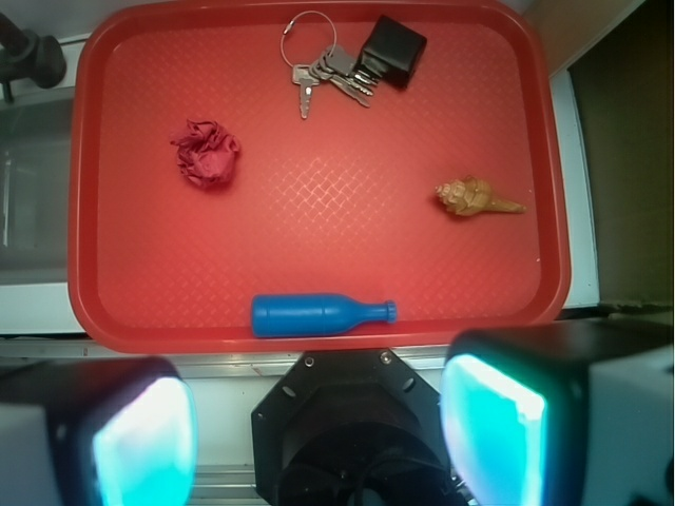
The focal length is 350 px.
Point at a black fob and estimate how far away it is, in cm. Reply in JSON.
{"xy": [393, 50], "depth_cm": 28.1}
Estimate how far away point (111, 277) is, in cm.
28.3
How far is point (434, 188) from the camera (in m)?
0.293
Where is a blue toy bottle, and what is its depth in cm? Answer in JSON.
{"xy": [319, 314], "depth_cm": 25.0}
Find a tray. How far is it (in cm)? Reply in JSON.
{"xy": [317, 211], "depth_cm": 29.0}
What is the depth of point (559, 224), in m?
0.279
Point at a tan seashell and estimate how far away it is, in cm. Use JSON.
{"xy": [477, 196], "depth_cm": 27.8}
